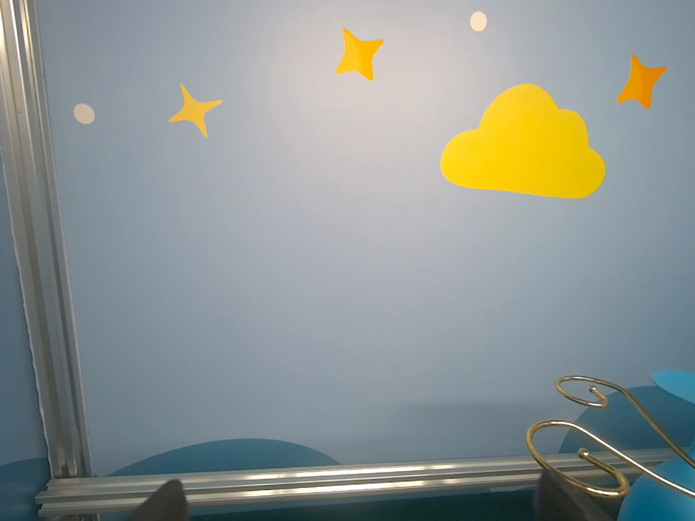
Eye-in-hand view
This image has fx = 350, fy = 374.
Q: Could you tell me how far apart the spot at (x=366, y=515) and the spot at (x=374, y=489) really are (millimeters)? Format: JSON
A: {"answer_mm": 67}
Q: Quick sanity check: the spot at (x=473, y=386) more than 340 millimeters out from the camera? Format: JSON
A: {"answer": true}
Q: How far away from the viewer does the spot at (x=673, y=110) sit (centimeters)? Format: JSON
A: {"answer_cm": 50.7}
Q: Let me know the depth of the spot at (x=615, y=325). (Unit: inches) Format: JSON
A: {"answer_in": 22.2}
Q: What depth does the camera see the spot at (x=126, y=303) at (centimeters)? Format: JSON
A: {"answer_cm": 44.1}
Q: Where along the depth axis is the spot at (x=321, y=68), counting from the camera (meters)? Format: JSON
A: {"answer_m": 0.431}
